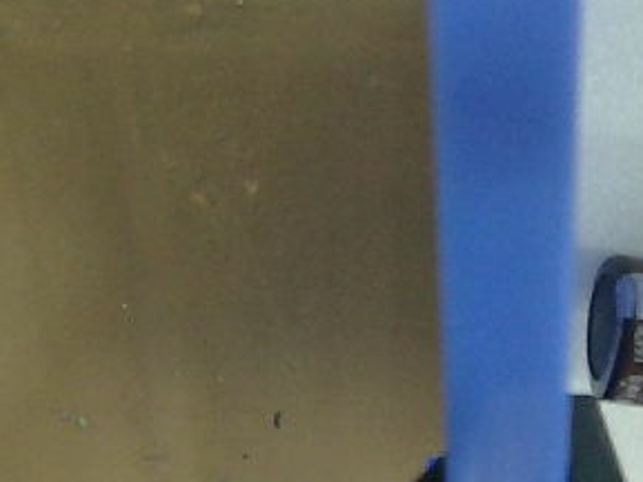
Question: please estimate depth for point column 317, row 309
Answer: 11.2 inches

Question: Measure the straight-line distance from point column 317, row 309 to point column 303, row 56.
Answer: 2.9 inches

Question: Camera distance of point column 403, row 307?
Answer: 11.1 inches

Question: depth of point column 123, row 241
Answer: 10.9 inches

Question: How far away does point column 588, row 229 sit from the point where this was shot?
Answer: 10.3 inches

